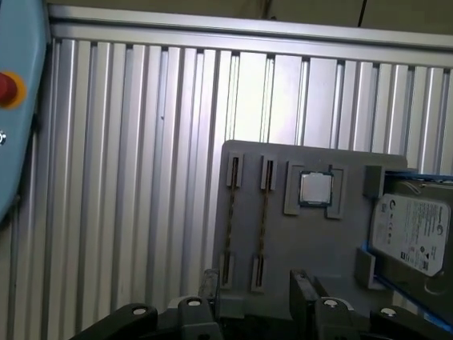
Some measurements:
Prompt: From this photo, how wide is the square processor? A rough figure will do.
Response: 3cm

Prompt: What's the camera's distance to the hard drive? A rough figure will do.
Response: 25cm

